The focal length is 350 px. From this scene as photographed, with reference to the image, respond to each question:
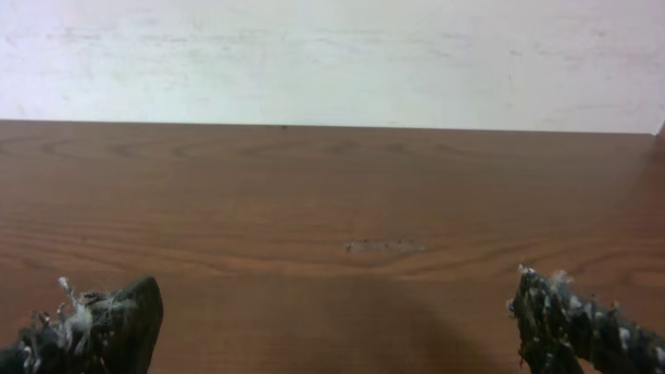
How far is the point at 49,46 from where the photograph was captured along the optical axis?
0.561 metres

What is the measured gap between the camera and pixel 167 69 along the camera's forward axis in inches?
22.70

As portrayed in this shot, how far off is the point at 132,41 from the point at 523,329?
651 millimetres

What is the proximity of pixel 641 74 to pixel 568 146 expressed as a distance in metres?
0.164

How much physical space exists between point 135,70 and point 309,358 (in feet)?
1.796

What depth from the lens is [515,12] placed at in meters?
0.527

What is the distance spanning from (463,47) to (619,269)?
37.4 centimetres

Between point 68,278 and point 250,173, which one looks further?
point 250,173

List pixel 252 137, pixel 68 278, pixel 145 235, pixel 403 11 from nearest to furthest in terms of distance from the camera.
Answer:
pixel 68 278, pixel 145 235, pixel 403 11, pixel 252 137

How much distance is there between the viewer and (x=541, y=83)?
58.0 centimetres

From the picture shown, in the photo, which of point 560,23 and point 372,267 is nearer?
point 372,267

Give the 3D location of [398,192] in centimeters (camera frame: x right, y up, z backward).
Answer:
(8.4, -0.8, -45.0)

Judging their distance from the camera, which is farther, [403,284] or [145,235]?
[145,235]

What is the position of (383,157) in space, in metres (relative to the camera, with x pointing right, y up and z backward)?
(0.076, 0.045, -0.531)

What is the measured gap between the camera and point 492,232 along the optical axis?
38.8 centimetres

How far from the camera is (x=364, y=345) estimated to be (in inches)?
10.65

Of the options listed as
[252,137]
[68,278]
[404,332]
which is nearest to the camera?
[404,332]

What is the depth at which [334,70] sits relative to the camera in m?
0.575

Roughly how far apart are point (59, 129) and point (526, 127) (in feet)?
2.657

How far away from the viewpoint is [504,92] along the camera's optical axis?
58.9 centimetres

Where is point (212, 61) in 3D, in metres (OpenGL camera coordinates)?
(-0.195, 0.204, -0.569)

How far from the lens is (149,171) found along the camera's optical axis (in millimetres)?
483

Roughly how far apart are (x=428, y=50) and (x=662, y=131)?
17.44 inches
